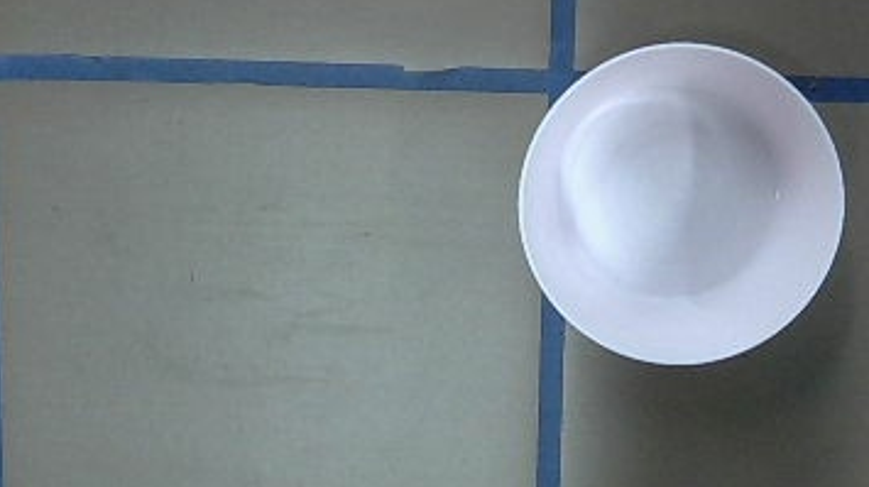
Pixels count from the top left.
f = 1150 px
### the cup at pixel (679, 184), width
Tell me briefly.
About 11.9 centimeters, judging by the image.

